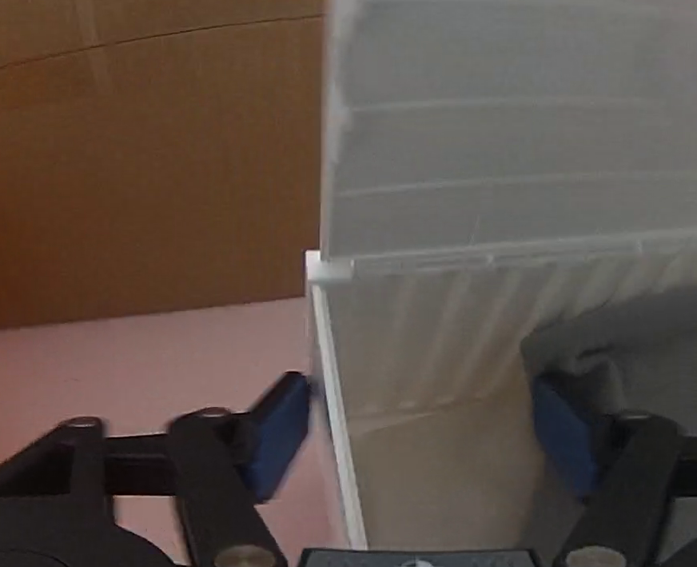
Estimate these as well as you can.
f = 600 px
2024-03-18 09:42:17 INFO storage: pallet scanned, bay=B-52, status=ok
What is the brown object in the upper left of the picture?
It looks like a cardboard box.
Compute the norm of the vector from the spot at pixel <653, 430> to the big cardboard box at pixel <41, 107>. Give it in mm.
214
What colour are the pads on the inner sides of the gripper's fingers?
Dark blue
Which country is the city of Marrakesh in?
Marrakesh is in Morocco.
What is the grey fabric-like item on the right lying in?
The grey fabric-like item is in the pale plastic container.
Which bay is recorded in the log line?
B-52
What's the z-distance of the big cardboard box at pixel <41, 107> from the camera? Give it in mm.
193
